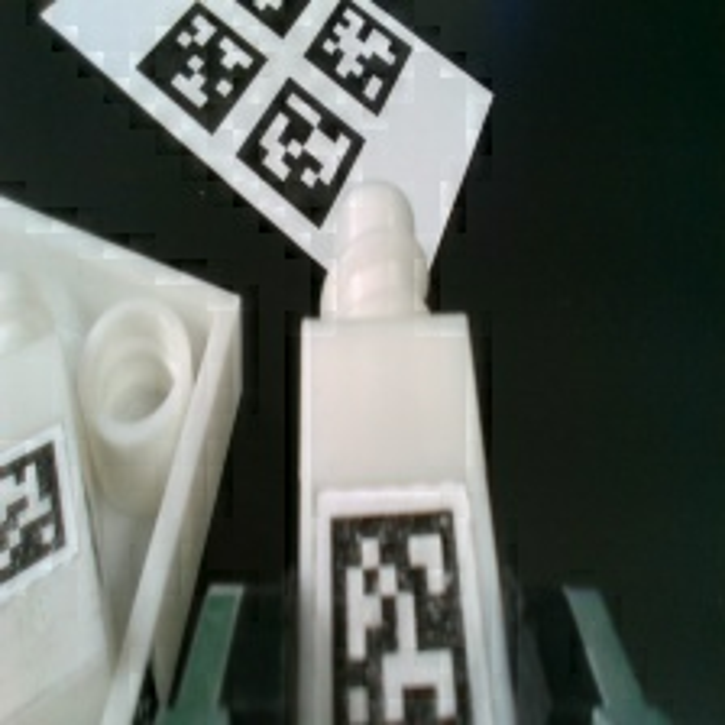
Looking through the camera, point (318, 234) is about 23.5 centimeters away.
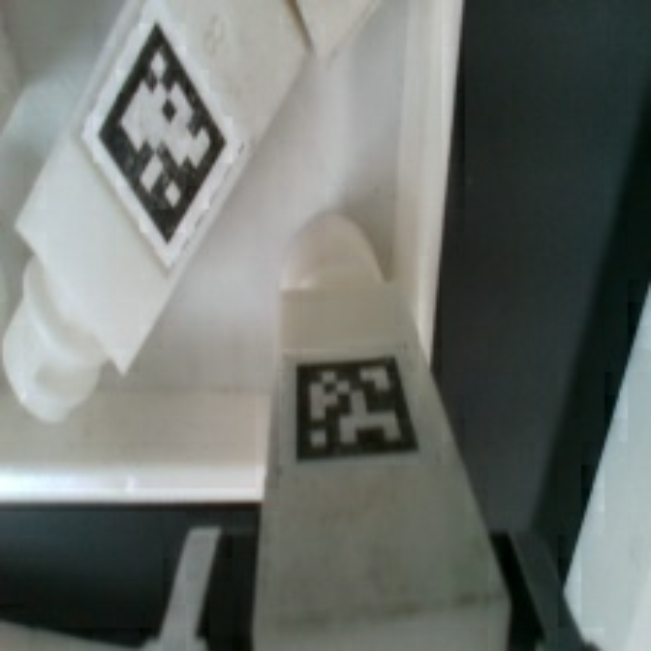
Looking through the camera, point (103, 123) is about 10.1 centimeters away.
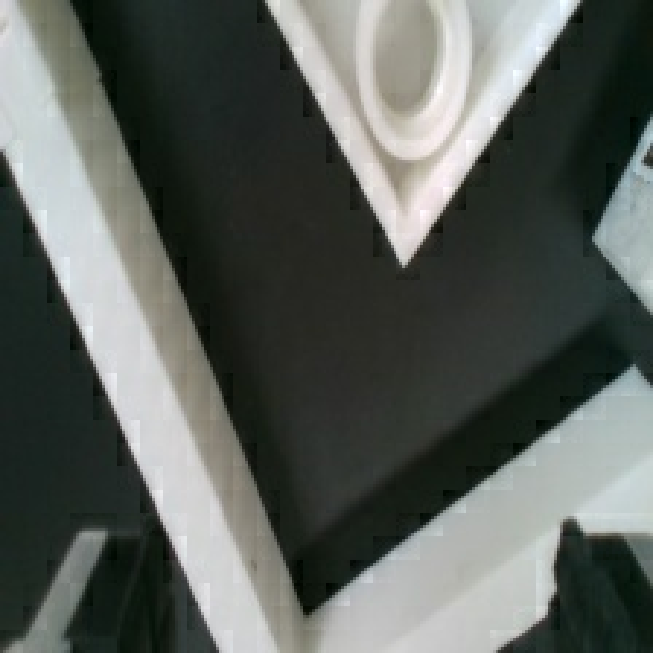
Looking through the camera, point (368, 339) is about 18.5 centimeters away.
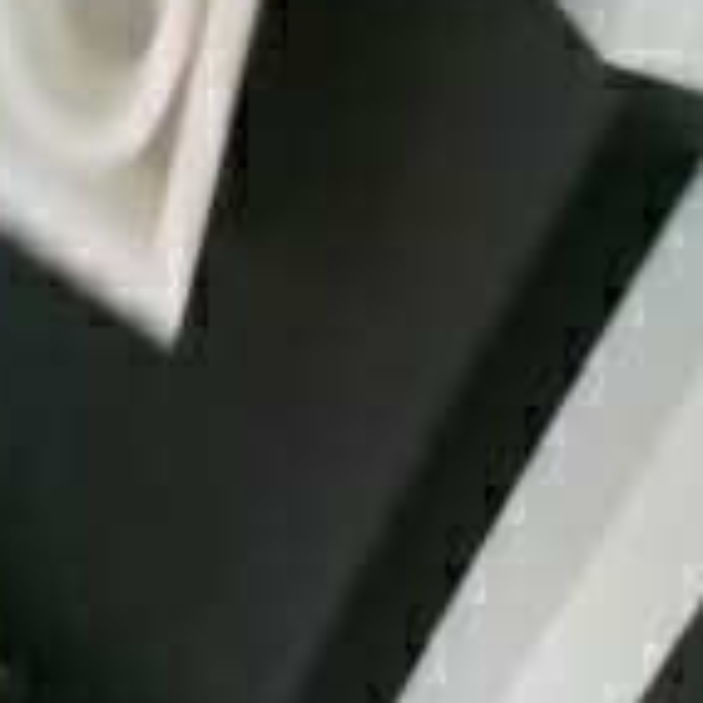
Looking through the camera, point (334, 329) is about 16.9 centimeters away.
